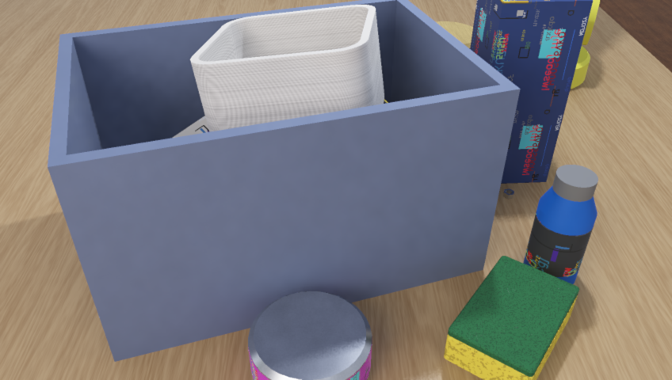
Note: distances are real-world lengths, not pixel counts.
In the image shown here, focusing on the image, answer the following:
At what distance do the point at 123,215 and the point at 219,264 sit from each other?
0.076 meters

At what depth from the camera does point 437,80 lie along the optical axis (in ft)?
1.651

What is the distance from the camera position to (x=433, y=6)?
3.358 feet

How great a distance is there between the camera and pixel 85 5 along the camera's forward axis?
1.024m

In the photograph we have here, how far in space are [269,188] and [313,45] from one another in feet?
0.570

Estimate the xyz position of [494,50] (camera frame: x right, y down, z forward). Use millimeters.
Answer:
(138, -121, 520)

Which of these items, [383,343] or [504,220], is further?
[504,220]

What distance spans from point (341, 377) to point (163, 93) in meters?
0.296

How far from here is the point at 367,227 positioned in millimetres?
436

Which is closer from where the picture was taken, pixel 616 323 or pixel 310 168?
pixel 310 168

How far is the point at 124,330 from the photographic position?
0.418 m

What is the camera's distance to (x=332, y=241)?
0.433m

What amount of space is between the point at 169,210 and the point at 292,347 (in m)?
0.122

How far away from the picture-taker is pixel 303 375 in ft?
1.251

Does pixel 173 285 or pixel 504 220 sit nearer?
pixel 173 285

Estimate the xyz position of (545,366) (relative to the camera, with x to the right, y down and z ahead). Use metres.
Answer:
(0.150, 0.126, 0.430)

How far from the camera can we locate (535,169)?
23.63 inches
